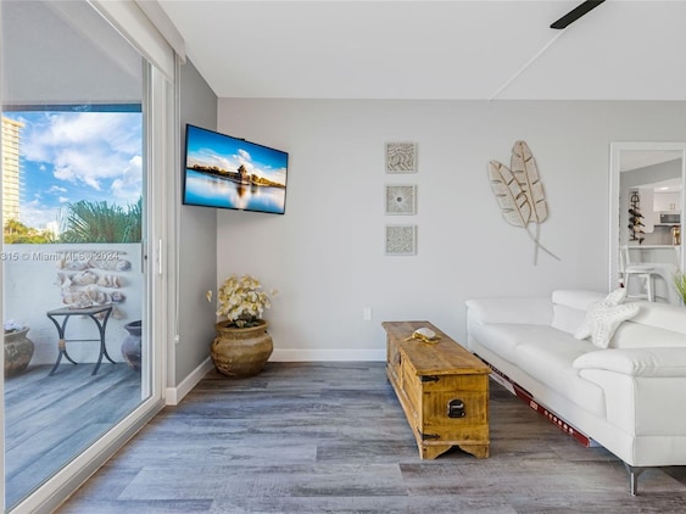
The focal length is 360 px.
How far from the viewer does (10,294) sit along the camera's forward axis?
4.58ft

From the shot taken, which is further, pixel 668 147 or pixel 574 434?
pixel 668 147

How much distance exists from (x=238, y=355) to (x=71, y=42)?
2225 millimetres

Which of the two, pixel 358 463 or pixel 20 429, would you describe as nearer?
pixel 20 429

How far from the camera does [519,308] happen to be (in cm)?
324

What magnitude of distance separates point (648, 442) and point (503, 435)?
731 millimetres

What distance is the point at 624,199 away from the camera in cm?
350

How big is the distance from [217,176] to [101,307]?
4.52 feet

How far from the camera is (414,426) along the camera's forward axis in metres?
2.04

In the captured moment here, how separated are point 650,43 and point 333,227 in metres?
2.80

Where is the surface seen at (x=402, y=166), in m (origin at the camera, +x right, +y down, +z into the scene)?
(0.59, -0.89, 3.52)

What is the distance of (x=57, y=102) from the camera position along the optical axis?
162 centimetres

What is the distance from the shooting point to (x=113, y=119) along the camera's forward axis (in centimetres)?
206

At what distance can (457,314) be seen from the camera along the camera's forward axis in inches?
140

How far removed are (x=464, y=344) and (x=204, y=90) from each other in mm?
3371

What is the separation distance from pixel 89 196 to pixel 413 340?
2.09m

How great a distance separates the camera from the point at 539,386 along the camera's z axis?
7.76 ft

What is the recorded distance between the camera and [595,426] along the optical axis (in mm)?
1826

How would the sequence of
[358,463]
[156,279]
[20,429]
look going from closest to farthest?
[20,429]
[358,463]
[156,279]

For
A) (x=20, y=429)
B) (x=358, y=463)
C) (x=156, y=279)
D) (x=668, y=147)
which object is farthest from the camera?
(x=668, y=147)

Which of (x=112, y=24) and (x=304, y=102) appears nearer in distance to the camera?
(x=112, y=24)

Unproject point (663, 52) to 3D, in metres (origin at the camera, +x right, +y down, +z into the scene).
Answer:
(2.43, -1.54, 2.68)

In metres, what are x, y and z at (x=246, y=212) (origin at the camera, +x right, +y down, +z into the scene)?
(-0.93, -0.43, 3.54)
